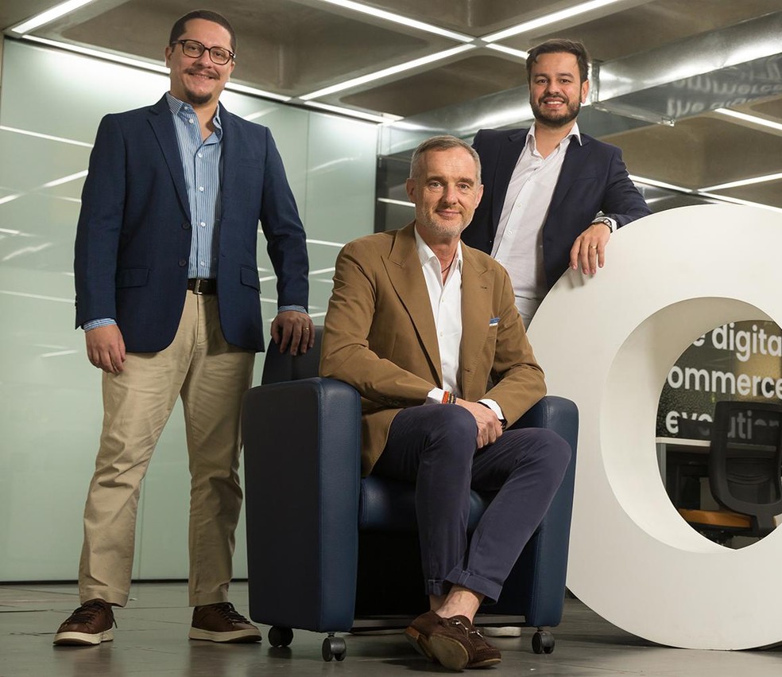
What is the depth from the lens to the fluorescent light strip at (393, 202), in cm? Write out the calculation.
Edge pixels: (377, 198), (414, 205)
Actual span parallel to the image plane ≈ 23.0 cm
Span in the image = √((414 - 377)² + (205 - 198)²) = 38 px
Focal length ≈ 1130 px
Distance = focal length · actual span / span in the image = 1130 · 23.0 / 38 = 683.9 cm
